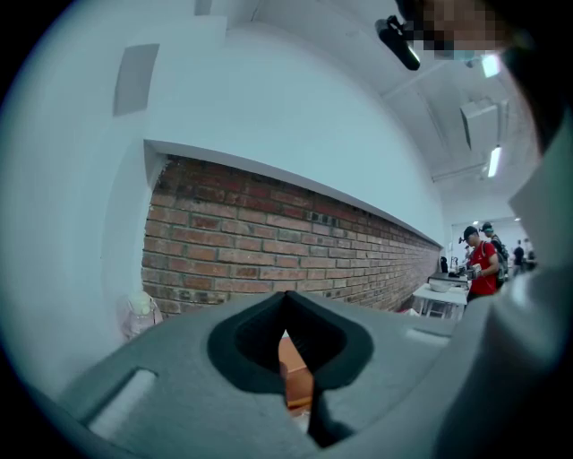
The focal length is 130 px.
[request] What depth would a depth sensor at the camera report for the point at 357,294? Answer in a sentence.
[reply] It's roughly 81 centimeters from the lens.
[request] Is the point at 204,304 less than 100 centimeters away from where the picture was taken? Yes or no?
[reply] yes
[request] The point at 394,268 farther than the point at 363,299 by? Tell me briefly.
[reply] 24 centimeters more distance.
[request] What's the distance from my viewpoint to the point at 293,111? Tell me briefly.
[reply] Roughly 50 centimeters.
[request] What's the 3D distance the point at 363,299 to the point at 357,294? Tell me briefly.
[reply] About 11 centimeters, straight-line.
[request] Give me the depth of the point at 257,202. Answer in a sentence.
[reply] I'd say 57 centimeters.
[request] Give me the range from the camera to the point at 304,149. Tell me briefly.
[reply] Around 51 centimeters.
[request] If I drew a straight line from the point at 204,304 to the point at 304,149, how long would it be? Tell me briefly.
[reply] Close to 74 centimeters.
